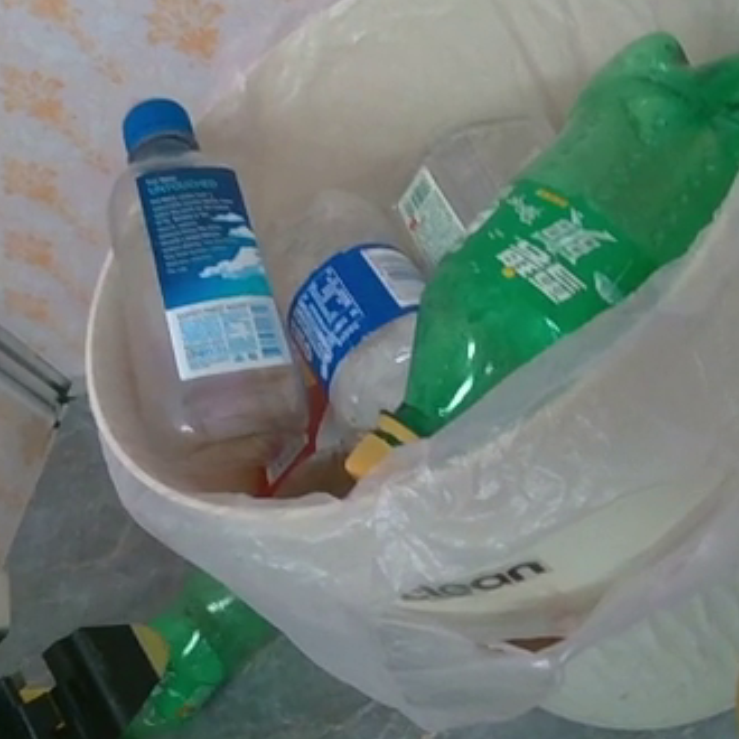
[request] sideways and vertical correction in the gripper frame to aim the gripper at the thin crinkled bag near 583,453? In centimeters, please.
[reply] 6.1 cm to the right and 3.4 cm down
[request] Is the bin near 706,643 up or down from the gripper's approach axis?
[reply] down
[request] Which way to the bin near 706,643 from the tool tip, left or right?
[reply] right
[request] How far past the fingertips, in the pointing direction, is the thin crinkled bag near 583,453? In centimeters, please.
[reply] 9.0 cm
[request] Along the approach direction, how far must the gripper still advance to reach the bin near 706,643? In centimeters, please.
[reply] 18.8 cm
